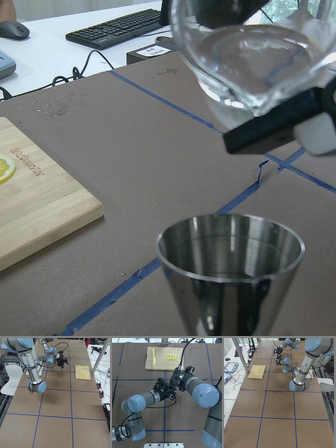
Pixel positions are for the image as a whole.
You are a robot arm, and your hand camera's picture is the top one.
Question: Please compare the steel jigger located at 230,284 and pixel 136,56 and say which is nearer to the camera.
Answer: The steel jigger located at 230,284.

Question: Estimate the distance from the camera to pixel 260,129.
Answer: 11.7 centimeters.

Question: How far away from the viewer does pixel 23,72 sit?
Answer: 92.4 centimeters.

Question: Camera distance of pixel 325,175?
Answer: 46.8 centimeters.

